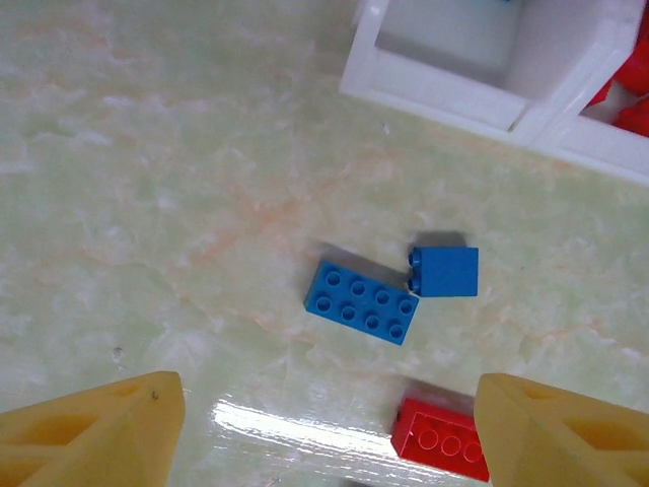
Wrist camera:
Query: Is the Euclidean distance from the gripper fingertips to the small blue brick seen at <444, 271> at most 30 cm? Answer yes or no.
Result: yes
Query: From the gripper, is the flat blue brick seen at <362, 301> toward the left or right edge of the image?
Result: right
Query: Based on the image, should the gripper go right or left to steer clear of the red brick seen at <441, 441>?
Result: left
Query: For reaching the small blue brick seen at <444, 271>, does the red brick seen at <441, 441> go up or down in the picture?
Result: up
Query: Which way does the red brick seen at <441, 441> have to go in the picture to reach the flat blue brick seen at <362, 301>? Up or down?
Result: up
